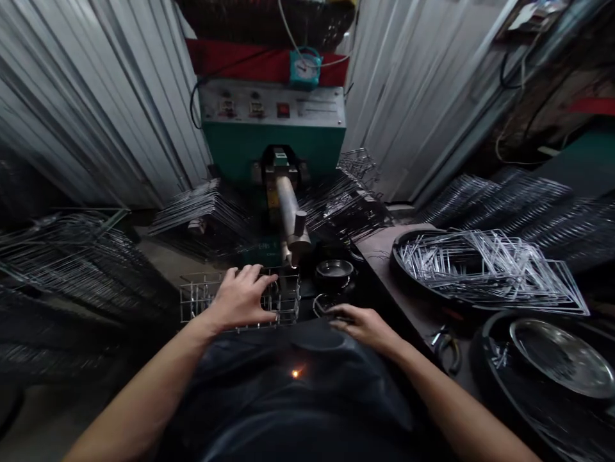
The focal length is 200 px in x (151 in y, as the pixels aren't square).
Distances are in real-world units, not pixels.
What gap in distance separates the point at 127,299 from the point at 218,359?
59.6cm

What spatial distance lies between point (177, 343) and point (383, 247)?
75.1 cm

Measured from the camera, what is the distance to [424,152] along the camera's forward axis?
1395 millimetres

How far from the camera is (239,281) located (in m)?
0.338

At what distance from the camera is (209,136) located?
0.505 metres

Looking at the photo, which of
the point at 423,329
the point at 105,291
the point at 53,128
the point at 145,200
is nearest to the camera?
the point at 423,329

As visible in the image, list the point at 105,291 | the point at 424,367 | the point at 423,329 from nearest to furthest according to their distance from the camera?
the point at 424,367 → the point at 423,329 → the point at 105,291

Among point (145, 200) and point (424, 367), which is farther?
point (145, 200)

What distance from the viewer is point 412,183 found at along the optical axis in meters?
1.629

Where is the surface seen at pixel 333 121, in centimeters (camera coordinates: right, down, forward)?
(6.6, -36.7, 52.5)

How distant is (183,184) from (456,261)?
150.7cm

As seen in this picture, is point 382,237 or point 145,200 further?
point 145,200

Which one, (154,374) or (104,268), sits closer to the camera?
(154,374)

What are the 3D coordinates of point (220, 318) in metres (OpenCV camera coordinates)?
(-0.128, 0.170, 0.291)

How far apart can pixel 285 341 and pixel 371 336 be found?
28.5 cm

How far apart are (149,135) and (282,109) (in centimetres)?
86.4

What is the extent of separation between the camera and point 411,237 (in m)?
0.825

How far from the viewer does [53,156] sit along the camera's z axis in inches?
39.21

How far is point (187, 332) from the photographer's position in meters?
0.278

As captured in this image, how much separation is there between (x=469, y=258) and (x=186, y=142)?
1440mm

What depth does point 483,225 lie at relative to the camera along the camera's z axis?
4.313 ft

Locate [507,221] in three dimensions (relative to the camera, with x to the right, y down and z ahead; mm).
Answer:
(1185, -78, 1229)

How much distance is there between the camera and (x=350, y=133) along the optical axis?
1163mm
